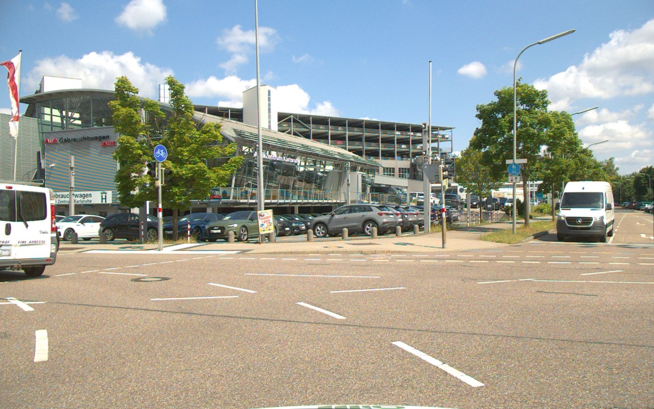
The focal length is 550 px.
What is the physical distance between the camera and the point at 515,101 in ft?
98.2

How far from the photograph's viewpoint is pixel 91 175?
161 ft

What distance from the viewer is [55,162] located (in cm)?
5050

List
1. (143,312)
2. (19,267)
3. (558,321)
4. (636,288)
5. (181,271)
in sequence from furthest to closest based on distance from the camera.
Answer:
(181,271)
(19,267)
(636,288)
(143,312)
(558,321)

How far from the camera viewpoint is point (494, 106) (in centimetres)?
3050

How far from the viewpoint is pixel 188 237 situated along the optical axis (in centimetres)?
2262

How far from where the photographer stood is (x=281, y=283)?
11.5 metres

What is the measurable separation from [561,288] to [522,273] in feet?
8.79

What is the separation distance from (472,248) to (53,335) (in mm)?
16690

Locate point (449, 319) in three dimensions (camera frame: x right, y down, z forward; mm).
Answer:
(1602, 1546, 7522)

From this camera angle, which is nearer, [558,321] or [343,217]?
[558,321]

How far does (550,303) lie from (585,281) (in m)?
3.48

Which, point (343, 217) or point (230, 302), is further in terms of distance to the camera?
point (343, 217)

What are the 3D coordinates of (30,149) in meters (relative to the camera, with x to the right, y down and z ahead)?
(-34.72, -5.64, 63.30)

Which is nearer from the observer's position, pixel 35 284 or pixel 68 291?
pixel 68 291

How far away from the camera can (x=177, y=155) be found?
22.3 m

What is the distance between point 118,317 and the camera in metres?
7.88

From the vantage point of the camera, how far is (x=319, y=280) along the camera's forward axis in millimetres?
11794

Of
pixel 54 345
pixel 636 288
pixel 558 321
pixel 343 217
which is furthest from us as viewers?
pixel 343 217

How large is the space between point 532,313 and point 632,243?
17.6 metres

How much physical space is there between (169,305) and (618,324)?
21.5ft

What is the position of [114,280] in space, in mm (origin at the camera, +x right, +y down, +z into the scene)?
(-4767, 1662, 12063)

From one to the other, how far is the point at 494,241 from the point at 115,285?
16.8m
